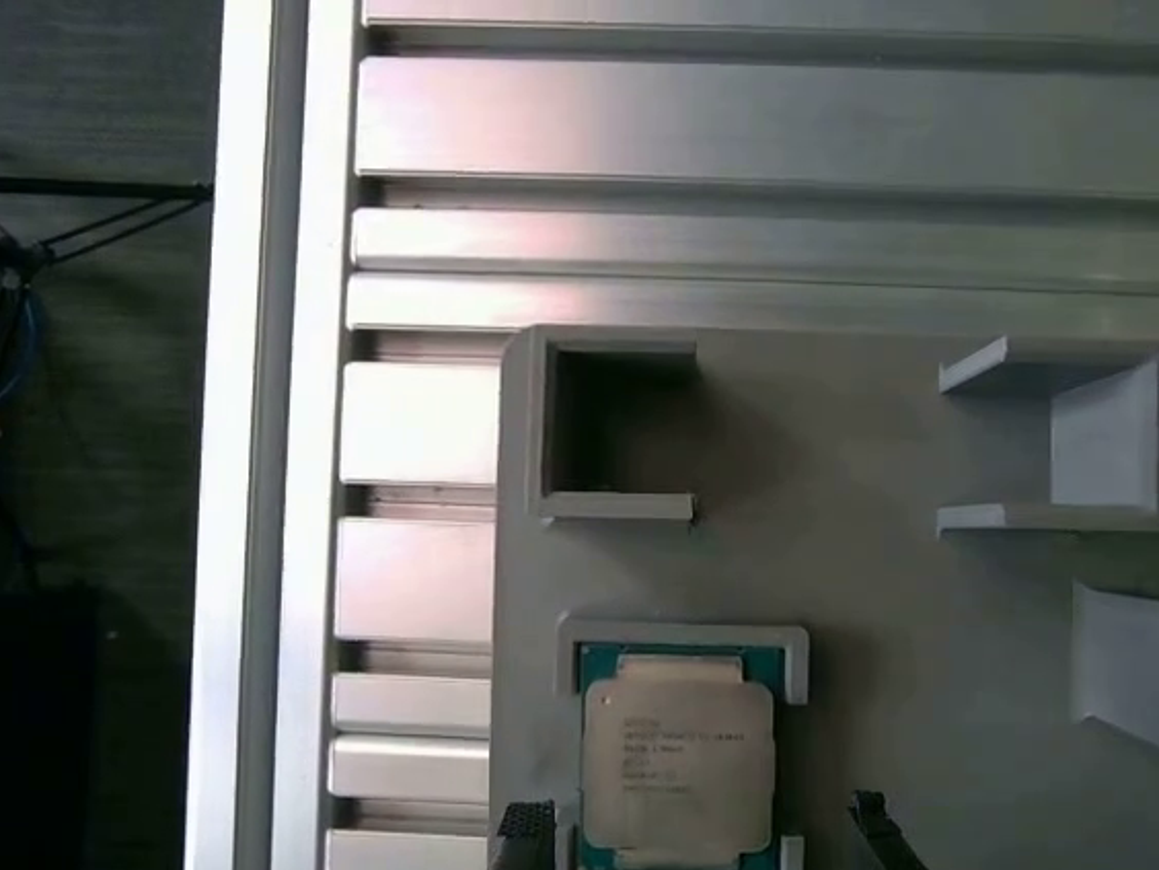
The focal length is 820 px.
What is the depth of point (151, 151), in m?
1.112
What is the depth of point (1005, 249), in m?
0.206
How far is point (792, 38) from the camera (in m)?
0.208
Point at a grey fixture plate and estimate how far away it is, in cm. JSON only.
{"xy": [820, 447], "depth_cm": 19.9}
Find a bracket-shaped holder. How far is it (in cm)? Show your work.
Location: (1102, 395)
Edge pixels: (1052, 344), (1054, 529)
Size in the image = √((1054 − 1052)² + (529 − 344)²) = 185 px
True size ≈ 3.7 cm
Depth = focal length × true size ÷ size in the image = 820 × 3.7 ÷ 185 = 16.4 cm
